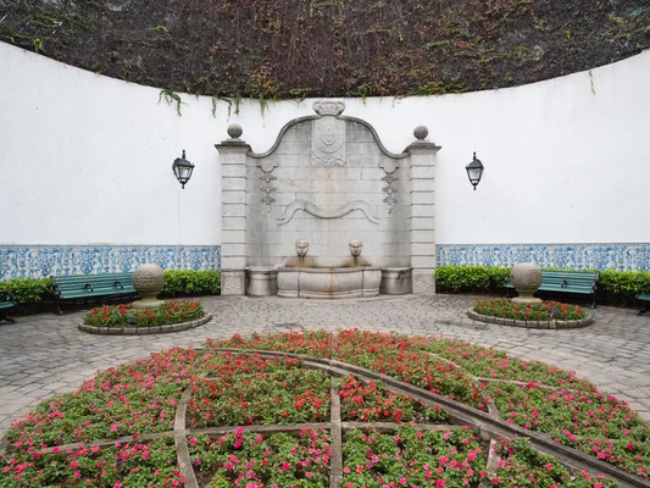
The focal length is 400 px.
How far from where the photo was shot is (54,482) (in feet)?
8.27

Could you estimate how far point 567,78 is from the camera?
33.8 feet

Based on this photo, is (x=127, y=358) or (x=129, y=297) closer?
(x=127, y=358)

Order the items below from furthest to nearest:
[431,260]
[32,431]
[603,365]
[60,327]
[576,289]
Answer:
[431,260] → [576,289] → [60,327] → [603,365] → [32,431]

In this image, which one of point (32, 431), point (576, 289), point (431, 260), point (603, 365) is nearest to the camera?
point (32, 431)

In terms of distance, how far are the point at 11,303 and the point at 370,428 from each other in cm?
776

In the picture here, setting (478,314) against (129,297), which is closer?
(478,314)

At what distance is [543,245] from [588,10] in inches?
252

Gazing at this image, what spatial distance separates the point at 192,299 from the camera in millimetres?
10543

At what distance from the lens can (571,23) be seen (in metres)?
10.7

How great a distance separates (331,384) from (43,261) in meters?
8.43

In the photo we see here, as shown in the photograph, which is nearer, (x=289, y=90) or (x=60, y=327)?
(x=60, y=327)

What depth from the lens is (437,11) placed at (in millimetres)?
12056

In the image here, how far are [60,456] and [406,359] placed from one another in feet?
10.8

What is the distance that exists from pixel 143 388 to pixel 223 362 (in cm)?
93

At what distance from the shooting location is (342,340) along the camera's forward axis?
5509mm

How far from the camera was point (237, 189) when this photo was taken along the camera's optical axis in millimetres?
11052

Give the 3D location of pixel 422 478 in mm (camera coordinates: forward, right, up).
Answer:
(2405, 594, -1428)

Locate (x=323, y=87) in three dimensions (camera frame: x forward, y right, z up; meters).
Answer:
(12.22, -0.03, 4.82)

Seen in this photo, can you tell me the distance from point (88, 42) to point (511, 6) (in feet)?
38.3

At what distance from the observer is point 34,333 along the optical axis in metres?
6.73

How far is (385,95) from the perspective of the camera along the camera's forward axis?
11976 mm

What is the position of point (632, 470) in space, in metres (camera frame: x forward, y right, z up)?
(2.47, 1.93, -1.42)
